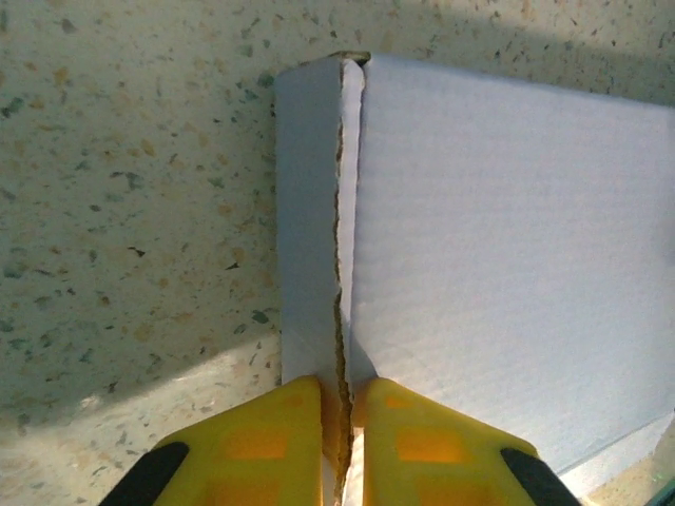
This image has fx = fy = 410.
Q1. Does pixel (383, 397) appear closer to the camera than pixel (507, 56) in this picture? Write 1 for yes and 0 for no.
A1. 1

Q2. What distance is pixel (429, 307) from the camera at?
A2. 9.4 cm

Q3. Am I right that pixel (479, 236) is closer to the camera than pixel (493, 441), or not? Write 1 for yes and 0 for no.
A3. 0

Q4. Under 7 cm from the camera, pixel (304, 43)? Write 1 for yes and 0 for no.
A4. 0

Q5. I'd like the distance from the camera to pixel (288, 176).
A5. 8.9 cm

Q6. In three-dimensional space, how far apart are pixel (507, 56) and pixel (493, 441)?
A6. 11.5 cm

